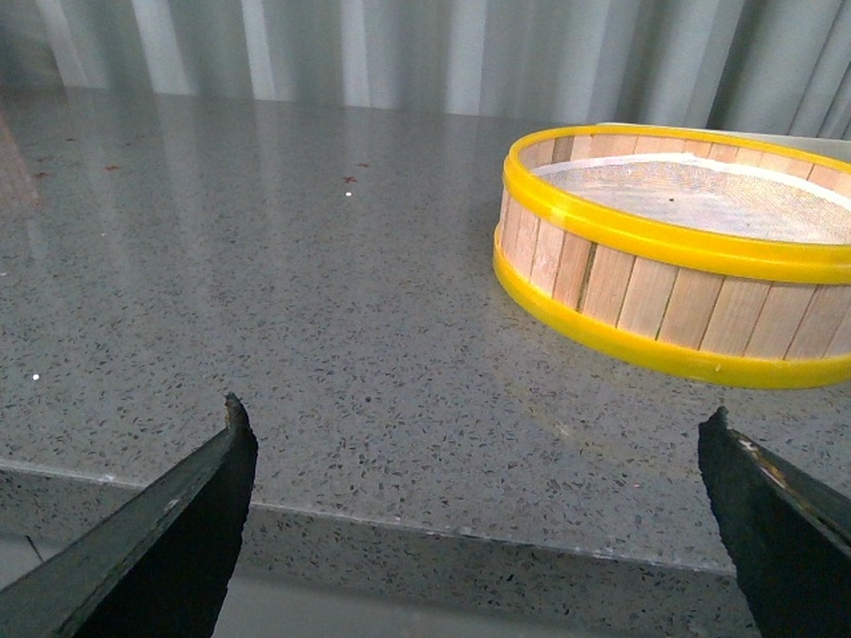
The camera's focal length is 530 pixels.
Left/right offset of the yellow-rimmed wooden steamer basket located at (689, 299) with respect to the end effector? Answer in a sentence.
For the fingers to line up with the yellow-rimmed wooden steamer basket, the hand should shift 102 millimetres right.
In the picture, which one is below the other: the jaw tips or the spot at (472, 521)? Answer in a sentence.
In the picture, the spot at (472, 521) is below the jaw tips.
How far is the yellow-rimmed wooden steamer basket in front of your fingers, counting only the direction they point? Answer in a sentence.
To be level with the yellow-rimmed wooden steamer basket, the gripper must still advance 120 millimetres.
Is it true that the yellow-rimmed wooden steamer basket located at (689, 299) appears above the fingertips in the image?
Yes.
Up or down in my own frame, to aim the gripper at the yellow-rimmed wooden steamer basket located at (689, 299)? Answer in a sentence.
For pointing at the yellow-rimmed wooden steamer basket located at (689, 299), the required vertical shift in gripper coordinates is down.
